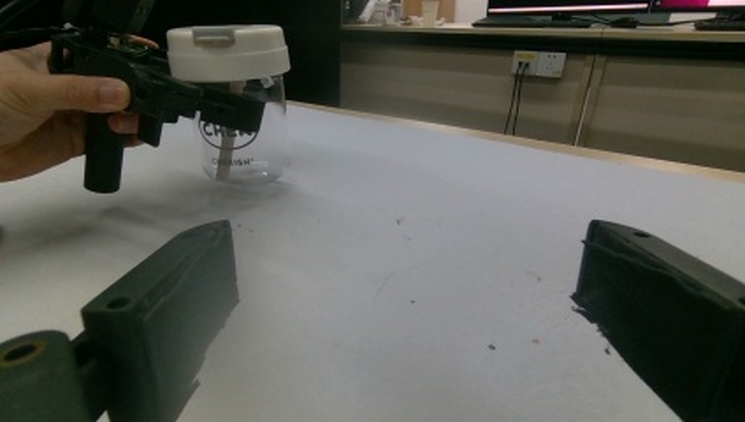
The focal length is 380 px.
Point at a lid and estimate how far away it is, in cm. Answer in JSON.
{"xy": [215, 53], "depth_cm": 24.3}
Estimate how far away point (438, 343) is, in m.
0.182
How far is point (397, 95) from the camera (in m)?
1.672
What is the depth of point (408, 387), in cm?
16.1
